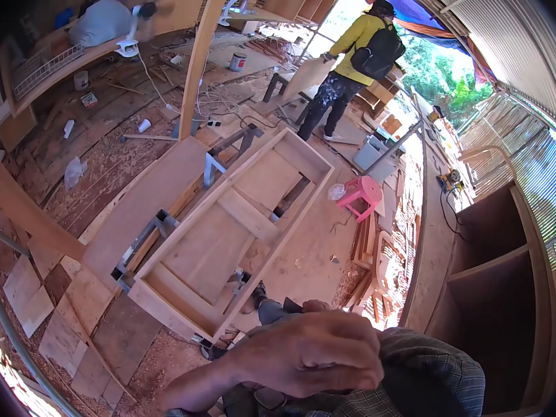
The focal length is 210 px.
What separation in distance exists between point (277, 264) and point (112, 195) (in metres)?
1.219

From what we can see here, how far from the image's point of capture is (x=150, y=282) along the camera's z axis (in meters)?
0.689

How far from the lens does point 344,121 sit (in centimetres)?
254.5

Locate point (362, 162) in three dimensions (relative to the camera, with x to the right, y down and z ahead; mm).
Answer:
(894, -490, 2106)

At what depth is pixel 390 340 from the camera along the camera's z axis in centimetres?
26.3

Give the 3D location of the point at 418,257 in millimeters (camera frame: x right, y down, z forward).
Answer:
(491, 169, 616)

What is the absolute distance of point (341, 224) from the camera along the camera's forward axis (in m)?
1.654

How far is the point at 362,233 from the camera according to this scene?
170.8 centimetres

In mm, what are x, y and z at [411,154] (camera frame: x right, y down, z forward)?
(2365, -981, 3168)

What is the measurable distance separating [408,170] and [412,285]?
2732 mm

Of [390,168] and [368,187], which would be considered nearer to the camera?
[368,187]

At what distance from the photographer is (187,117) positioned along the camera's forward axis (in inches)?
45.90

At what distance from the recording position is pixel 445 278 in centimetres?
60.1

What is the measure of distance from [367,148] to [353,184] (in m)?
0.498

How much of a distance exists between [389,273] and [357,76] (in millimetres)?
1655

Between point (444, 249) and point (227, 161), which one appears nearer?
point (444, 249)

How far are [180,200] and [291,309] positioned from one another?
92.5 centimetres

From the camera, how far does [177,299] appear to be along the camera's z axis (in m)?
0.706

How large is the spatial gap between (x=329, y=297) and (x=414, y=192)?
2.018 metres

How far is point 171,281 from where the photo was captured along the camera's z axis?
73.2cm

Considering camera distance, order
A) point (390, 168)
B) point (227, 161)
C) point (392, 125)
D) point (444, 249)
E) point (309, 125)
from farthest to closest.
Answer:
1. point (392, 125)
2. point (390, 168)
3. point (309, 125)
4. point (227, 161)
5. point (444, 249)

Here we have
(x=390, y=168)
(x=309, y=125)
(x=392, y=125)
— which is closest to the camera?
(x=309, y=125)

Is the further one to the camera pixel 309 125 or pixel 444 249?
pixel 309 125
